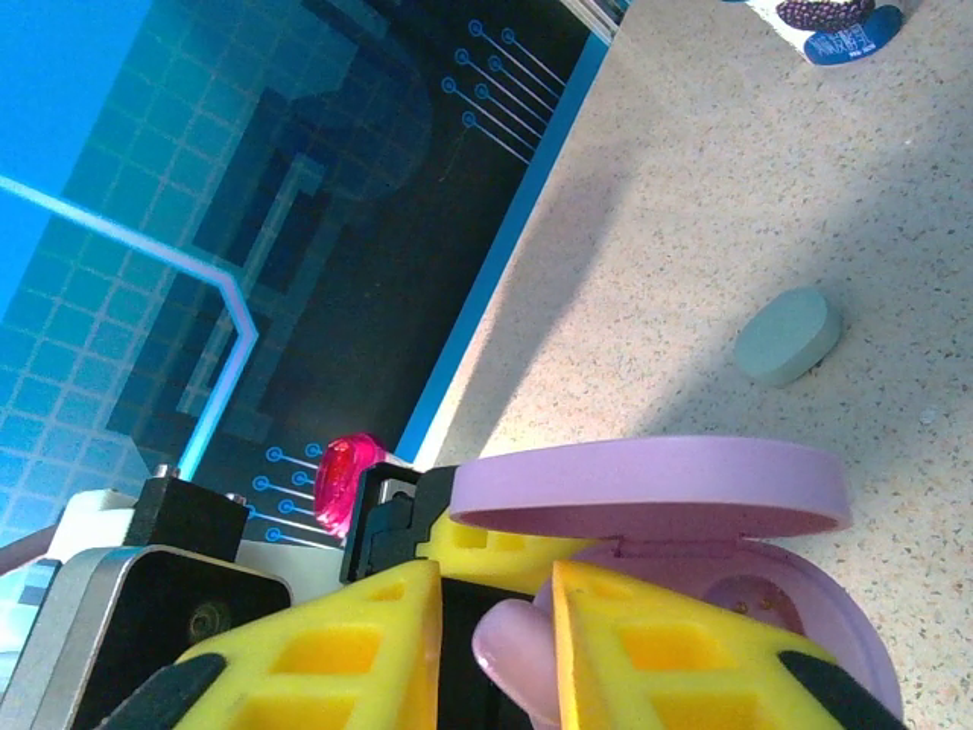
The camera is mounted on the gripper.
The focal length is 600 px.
(1) Not the length, the width: how wide is the pale blue-green closed case? Give it in centimeters. Round it. Digits only.
Solution: 6
(2) between the earbud and the pale blue-green closed case which is further from camera
Solution: pale blue-green closed case
